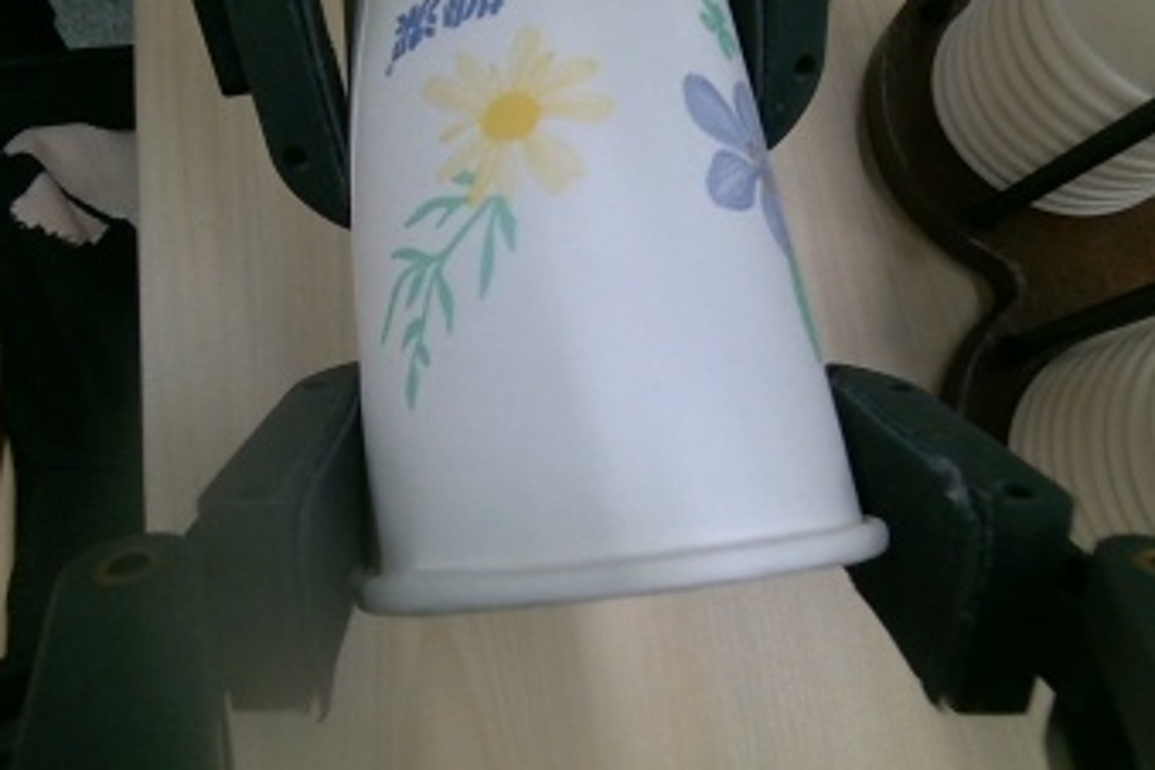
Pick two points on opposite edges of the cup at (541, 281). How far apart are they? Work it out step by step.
True span ≈ 4.3 cm
Endpoints: (357, 287), (793, 274)
Span in the image = √((793 - 357)² + (287 - 274)²) = 436 px
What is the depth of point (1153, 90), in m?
0.155
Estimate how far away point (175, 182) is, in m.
0.212
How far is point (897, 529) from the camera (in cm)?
7.2
